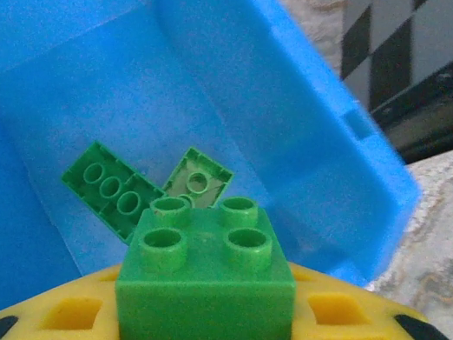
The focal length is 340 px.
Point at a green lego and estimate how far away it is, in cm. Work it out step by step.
Location: (206, 286)
Endpoints: (117, 278), (293, 278)
Apparent span = 293 - 117 = 176 px
Physical span ≈ 3.0 cm
Distance from the camera = focal length · physical span / apparent span = 340 · 3.0 / 176 = 5.8 cm
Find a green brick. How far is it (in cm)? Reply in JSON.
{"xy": [200, 180], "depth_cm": 20.4}
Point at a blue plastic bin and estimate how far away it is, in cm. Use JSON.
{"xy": [154, 51], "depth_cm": 24.1}
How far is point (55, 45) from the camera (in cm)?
23.6
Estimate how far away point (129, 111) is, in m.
0.230
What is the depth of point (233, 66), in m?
0.175
